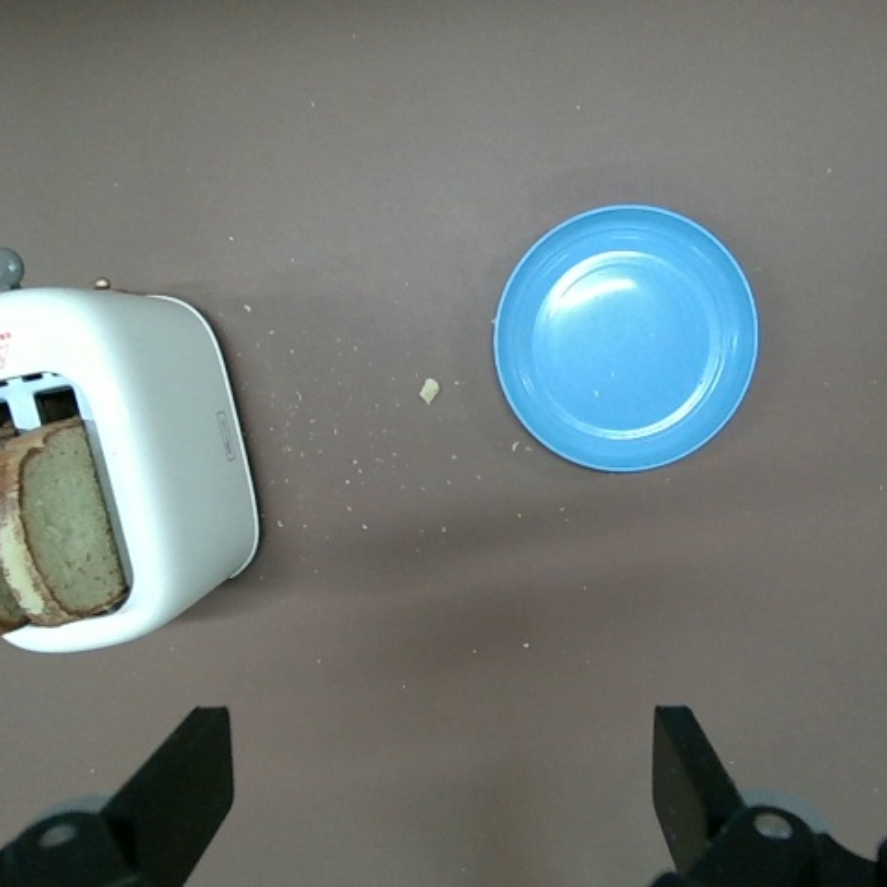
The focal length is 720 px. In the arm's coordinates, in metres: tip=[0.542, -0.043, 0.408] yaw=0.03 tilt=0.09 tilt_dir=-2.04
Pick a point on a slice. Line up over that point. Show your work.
Slice: at (50, 534)
Spot straight below the gripper: (499, 443)
Offset right in the picture ≈ -0.231 m
Offset up in the picture ≈ -0.013 m
Picture right, in the arm's axes = (cos(yaw), sin(yaw)) = (cos(0.03), sin(0.03)) = (1.000, 0.030)
Picture up, in the arm's axes = (-sin(yaw), cos(yaw)) = (-0.030, 1.000)
Move = offset right × picture right + offset up × picture up = -0.231 × (1.000, 0.030) + (-0.013) × (-0.030, 1.000) = (-0.231, -0.020) m
New position = tip + move = (0.542, -0.043) + (-0.231, -0.020) = (0.311, -0.063) m
Distance to move = √((-0.231)² + (-0.020)²) = 0.232 m
Already lined up (within 0.02 m)? 0.232 ≥ 0.02, so no
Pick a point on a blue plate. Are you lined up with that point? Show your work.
Blue plate: at (625, 346)
Spot straight below the gripper: (499, 443)
Offset right in the picture ≈ 0.099 m
Offset up in the picture ≈ 0.075 m
Picture right, in the arm's axes = (cos(yaw), sin(yaw)) = (cos(0.03), sin(0.03)) = (1.000, 0.030)
Picture up, in the arm's axes = (-sin(yaw), cos(yaw)) = (-0.030, 1.000)
Move = offset right × picture right + offset up × picture up = 0.099 × (1.000, 0.030) + 0.075 × (-0.030, 1.000) = (0.097, 0.078) m
New position = tip + move = (0.542, -0.043) + (0.097, 0.078) = (0.639, 0.035) m
Distance to move = √(0.097² + 0.078²) = 0.124 m
Lined up (within 0.02 m)? 0.124 ≥ 0.02, so no
